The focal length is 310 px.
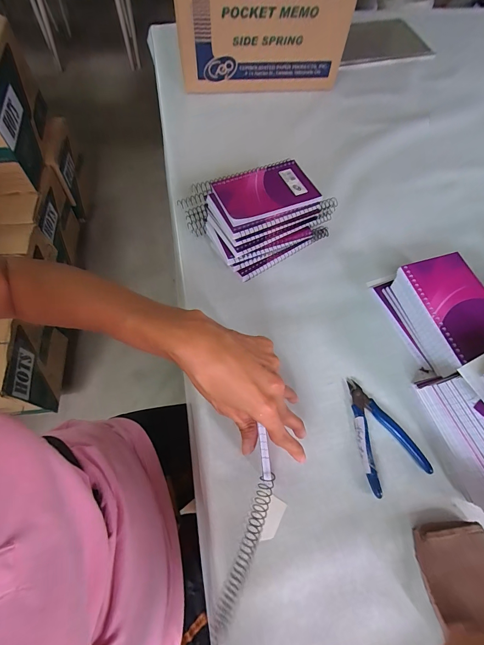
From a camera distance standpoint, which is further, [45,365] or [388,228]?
[45,365]

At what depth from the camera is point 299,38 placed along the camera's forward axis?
1.872ft

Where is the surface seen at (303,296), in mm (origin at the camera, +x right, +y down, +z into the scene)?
(84, -35, 430)

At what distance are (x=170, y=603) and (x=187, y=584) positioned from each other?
0.049 metres

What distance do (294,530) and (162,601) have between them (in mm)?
172

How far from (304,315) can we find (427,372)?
0.165 metres

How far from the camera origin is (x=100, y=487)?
1.098ft

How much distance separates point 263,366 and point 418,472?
0.728ft

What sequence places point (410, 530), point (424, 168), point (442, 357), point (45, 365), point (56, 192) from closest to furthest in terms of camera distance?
point (410, 530), point (442, 357), point (424, 168), point (45, 365), point (56, 192)

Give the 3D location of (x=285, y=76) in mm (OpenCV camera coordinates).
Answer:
(86, -490, 622)

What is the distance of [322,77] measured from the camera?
629 mm

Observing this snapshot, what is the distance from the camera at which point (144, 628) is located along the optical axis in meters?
0.306

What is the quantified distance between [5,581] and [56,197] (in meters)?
1.377

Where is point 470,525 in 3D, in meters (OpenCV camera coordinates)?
(0.219, 0.196, 0.300)

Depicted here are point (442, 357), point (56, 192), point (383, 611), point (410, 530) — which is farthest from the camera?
point (56, 192)

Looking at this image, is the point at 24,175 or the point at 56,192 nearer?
the point at 24,175

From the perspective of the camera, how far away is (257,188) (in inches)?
16.63

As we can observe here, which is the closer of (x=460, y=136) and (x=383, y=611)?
(x=383, y=611)

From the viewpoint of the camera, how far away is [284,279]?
44.0cm

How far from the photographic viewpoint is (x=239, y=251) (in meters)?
0.411

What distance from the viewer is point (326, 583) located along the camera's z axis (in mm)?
289

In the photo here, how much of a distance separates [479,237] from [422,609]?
50.1 cm

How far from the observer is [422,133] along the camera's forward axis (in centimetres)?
61.1
